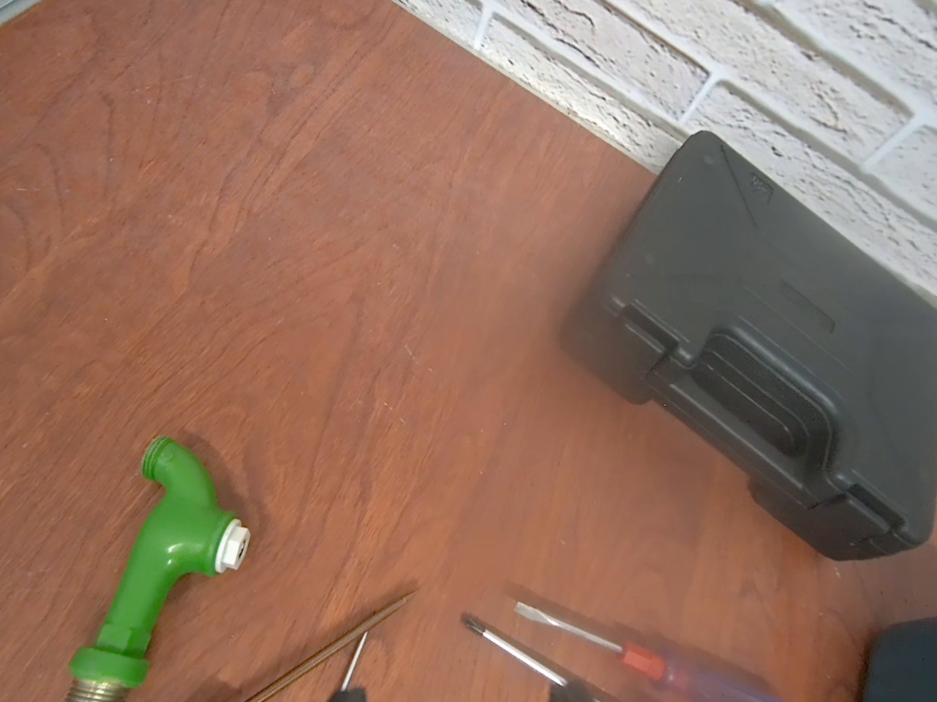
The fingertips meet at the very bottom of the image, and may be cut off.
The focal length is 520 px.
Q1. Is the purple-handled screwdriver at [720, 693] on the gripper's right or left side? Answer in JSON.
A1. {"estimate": "right"}

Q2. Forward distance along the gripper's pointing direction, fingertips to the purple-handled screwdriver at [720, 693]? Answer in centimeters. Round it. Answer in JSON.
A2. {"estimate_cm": 13}

